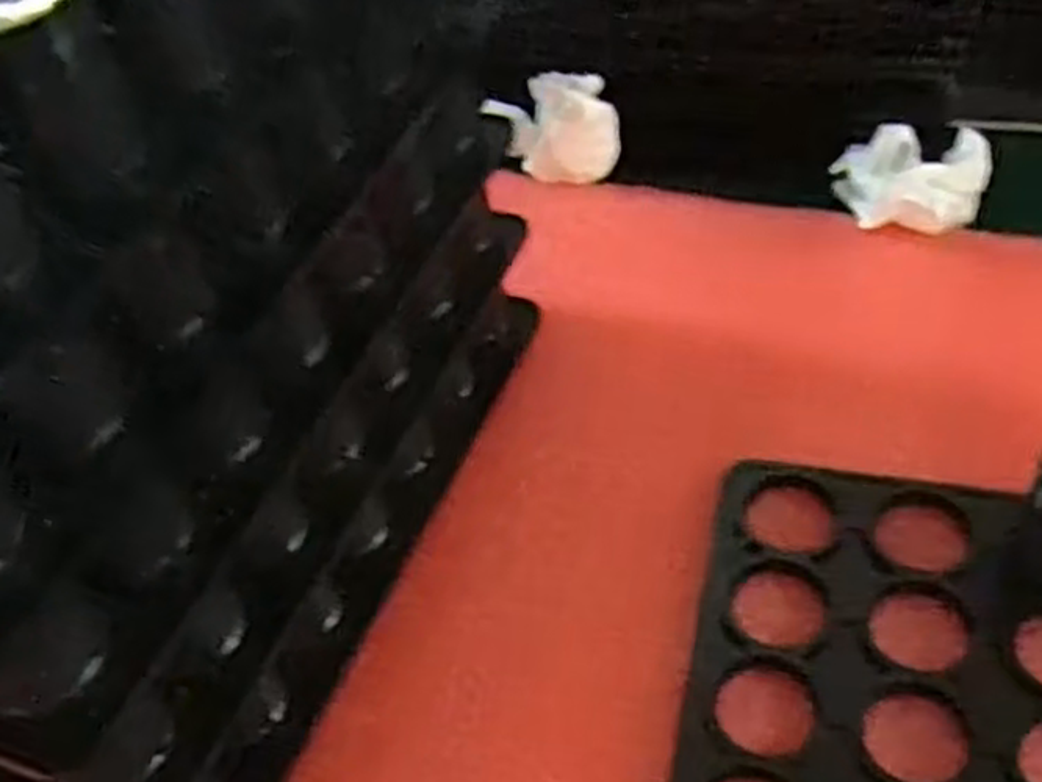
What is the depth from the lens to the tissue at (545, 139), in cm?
38.5
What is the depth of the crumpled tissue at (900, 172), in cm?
36.2
